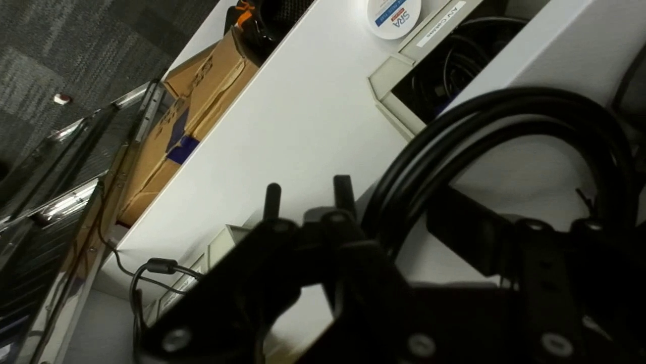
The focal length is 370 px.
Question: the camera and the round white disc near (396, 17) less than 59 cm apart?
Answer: Yes

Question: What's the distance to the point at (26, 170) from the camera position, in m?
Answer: Around 0.966 m

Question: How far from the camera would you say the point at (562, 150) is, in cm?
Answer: Around 16.3 cm

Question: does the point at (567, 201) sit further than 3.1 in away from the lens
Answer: Yes

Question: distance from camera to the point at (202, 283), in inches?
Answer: Around 3.7 in

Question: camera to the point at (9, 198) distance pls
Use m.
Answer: Around 0.803 m

